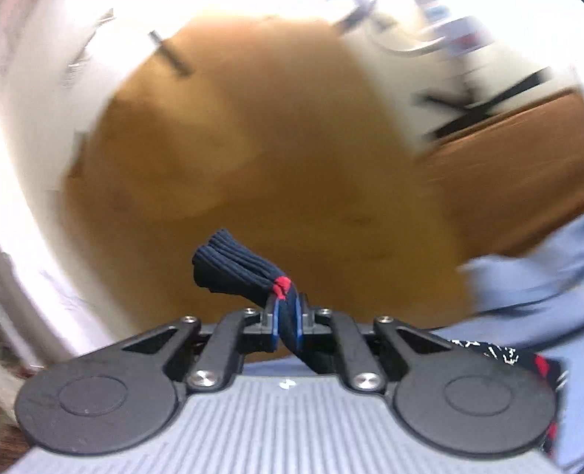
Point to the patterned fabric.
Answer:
[513, 357]

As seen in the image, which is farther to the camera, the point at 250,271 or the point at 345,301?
the point at 345,301

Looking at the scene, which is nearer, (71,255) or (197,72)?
(197,72)

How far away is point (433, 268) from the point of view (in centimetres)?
29.3

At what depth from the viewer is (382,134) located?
26.2 centimetres

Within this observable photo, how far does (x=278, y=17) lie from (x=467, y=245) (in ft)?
1.095

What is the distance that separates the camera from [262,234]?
33.7 cm

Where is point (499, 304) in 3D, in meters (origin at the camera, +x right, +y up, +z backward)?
(0.265, -0.083, -0.263)

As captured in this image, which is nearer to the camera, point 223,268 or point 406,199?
point 223,268

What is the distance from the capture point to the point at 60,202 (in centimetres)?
48.0

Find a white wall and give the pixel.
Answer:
(29, 182)

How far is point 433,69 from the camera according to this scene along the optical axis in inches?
9.12

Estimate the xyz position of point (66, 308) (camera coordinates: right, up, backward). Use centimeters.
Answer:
(-67.5, -21.4, -58.9)

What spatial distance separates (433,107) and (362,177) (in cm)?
11.9

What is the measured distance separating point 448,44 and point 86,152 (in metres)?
0.584

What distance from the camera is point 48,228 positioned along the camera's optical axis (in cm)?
55.8

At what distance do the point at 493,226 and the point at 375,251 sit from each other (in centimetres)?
15.4

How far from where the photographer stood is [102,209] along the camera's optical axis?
0.425m

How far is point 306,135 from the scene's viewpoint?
11.02 inches
